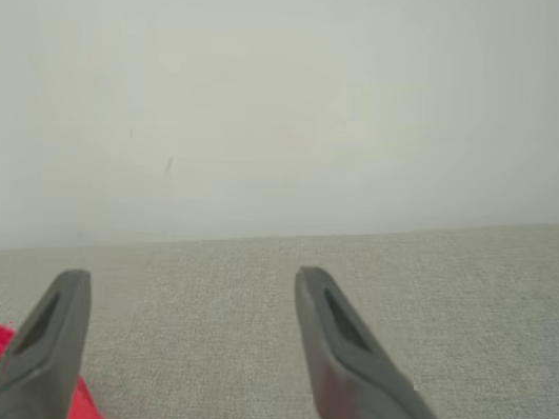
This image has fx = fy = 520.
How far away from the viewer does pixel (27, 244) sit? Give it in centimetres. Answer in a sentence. The camera sees pixel (27, 244) at a depth of 54.1 centimetres.
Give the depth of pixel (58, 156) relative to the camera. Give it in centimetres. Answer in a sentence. Pixel (58, 156) is at a depth of 49.4 centimetres.
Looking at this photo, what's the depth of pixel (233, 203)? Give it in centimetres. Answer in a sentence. The range from the camera to pixel (233, 203) is 51.4 centimetres.
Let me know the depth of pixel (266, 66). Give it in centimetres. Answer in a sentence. In camera coordinates, pixel (266, 66) has a depth of 45.4 centimetres.
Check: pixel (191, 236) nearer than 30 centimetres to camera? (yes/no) No
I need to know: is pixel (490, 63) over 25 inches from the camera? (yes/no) No
